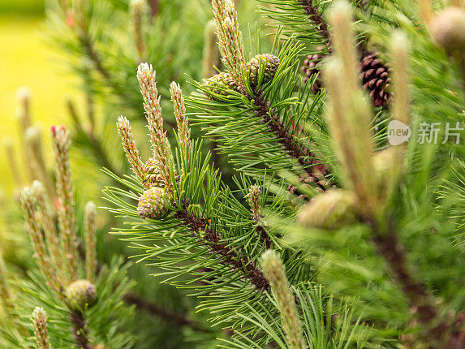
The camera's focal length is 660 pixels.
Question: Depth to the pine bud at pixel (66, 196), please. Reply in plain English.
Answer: Estimated at 49.4 centimeters.

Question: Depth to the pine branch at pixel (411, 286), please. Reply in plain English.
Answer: Estimated at 32.2 centimeters.

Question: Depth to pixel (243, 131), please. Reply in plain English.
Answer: Estimated at 44.1 centimeters.

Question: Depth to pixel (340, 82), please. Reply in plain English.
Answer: Estimated at 28.2 centimeters.

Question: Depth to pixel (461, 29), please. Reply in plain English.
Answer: Estimated at 31.2 centimeters.

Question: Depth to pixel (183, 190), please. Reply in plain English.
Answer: Estimated at 42.4 centimeters.

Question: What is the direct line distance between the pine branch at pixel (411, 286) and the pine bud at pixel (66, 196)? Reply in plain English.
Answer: About 27.7 centimeters, straight-line.

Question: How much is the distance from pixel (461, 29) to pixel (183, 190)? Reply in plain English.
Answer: That's roughly 20.0 centimeters.

